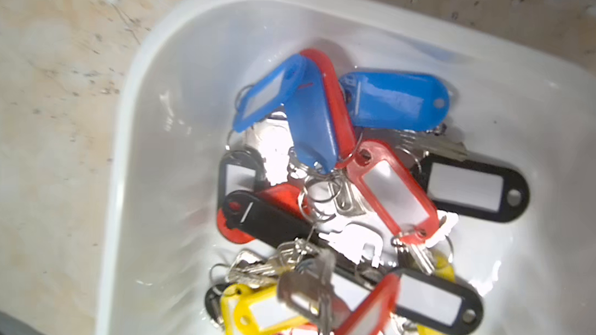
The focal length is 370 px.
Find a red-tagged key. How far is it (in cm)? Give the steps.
Location: (377, 172)
Endpoints: (357, 148), (428, 237)
Size in pixels = sqrt((428 - 357)^2 + (237 - 148)^2) = 114 px
Real size ≈ 4.7 cm
Depth = focal length * real size / size in pixels = 370 * 4.7 / 114 = 15.3 cm
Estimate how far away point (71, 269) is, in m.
0.227
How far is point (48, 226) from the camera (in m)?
0.224
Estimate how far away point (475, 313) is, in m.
0.164
